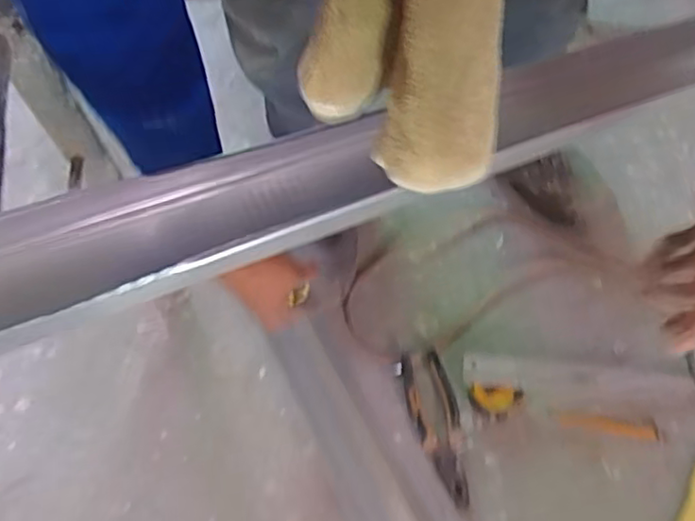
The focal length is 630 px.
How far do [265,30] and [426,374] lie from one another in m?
0.47

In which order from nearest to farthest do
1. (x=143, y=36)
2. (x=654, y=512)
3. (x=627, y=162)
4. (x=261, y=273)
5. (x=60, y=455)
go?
(x=143, y=36), (x=261, y=273), (x=654, y=512), (x=60, y=455), (x=627, y=162)

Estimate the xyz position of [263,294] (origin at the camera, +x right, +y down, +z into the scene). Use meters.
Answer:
(-0.079, 0.031, 0.630)

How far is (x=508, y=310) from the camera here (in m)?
0.91

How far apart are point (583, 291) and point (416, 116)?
0.70 metres

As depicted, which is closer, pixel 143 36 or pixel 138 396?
pixel 143 36

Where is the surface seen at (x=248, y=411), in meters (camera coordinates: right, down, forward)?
(-0.124, 0.193, 0.853)

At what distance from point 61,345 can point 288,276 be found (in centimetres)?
44.3

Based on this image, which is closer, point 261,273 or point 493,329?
point 261,273

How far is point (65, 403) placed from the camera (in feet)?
2.89

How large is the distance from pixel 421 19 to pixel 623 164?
0.86 m

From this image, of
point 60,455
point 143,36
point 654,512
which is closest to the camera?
point 143,36

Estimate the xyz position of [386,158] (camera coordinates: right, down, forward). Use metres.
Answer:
(0.021, -0.054, 0.326)

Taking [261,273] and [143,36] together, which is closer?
[143,36]

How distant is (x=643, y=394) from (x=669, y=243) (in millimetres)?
451

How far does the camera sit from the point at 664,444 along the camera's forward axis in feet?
2.56

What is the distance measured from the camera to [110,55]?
1.546 ft

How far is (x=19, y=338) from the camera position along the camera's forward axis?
1.468ft

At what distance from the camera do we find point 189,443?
0.84 metres

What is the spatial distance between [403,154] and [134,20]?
26.2cm

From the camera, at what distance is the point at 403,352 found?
865 millimetres

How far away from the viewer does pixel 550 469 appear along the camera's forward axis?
0.78 metres

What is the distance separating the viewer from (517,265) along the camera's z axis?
0.92m
